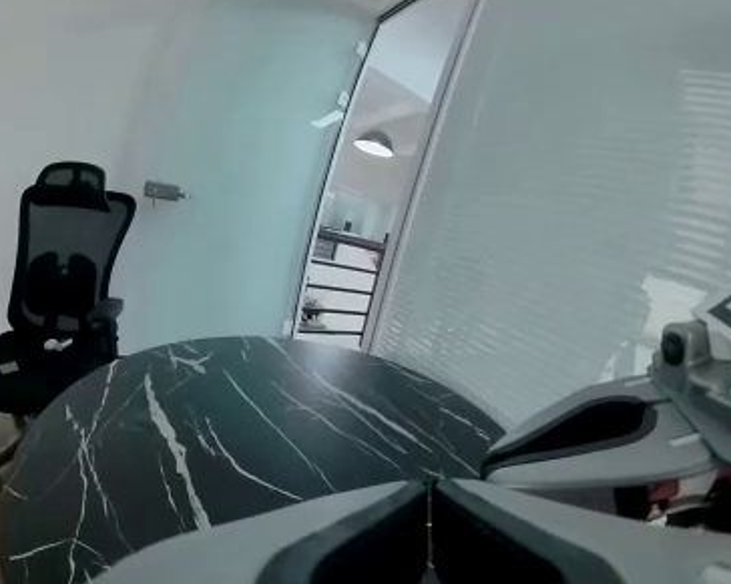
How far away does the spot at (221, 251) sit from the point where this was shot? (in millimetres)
Its depth is about 1690 millimetres.
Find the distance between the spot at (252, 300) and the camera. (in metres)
That's 1.844 metres.
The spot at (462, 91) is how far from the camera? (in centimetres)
About 91.3 centimetres from the camera.
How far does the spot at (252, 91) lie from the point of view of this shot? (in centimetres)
About 152.6 centimetres from the camera.
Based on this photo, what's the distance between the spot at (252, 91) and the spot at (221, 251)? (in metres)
About 0.888 metres apart.
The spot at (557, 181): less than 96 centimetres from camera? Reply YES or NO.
YES.
